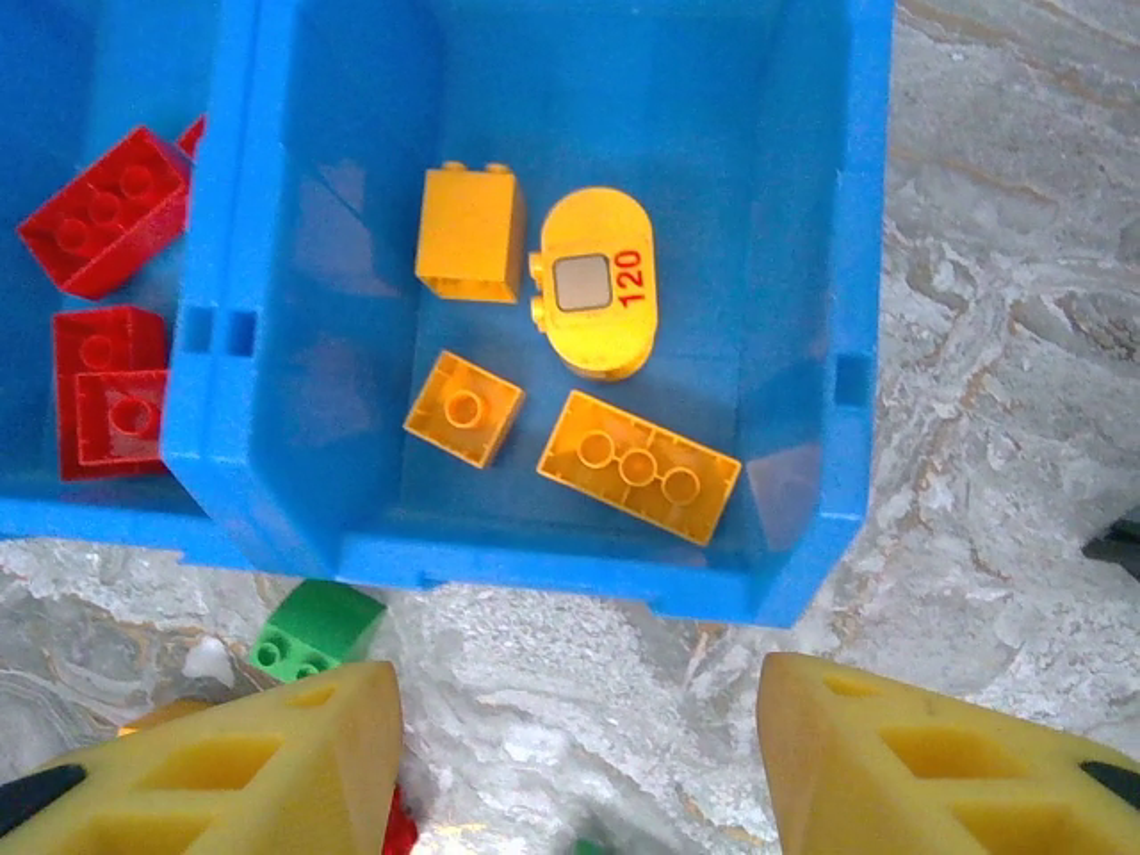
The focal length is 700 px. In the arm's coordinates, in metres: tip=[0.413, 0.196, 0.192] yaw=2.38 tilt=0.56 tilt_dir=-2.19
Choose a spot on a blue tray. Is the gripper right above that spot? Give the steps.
Blue tray: pixel (838, 383)
Where the gripper would land: (613, 590)
Offset right in the image ≈ 0.054 m
Offset up in the image ≈ 0.050 m
Image right, in the arm's axes = (cos(yaw), sin(yaw)) = (cos(2.38), sin(2.38)) = (-0.724, 0.690)
Image up, in the arm's axes = (-sin(yaw), cos(yaw)) = (-0.690, -0.724)
Move = offset right · image right + offset up · image up = 0.054 · (-0.724, 0.690) + 0.050 · (-0.690, -0.724) = (-0.074, 0.001) m
New position = tip + move = (0.413, 0.196) + (-0.074, 0.001) = (0.339, 0.197) m
Length of the move = √((-0.074)² + 0.001²) = 0.074 m
Lined up (within 0.02 m)? 0.074 ≥ 0.02, so no
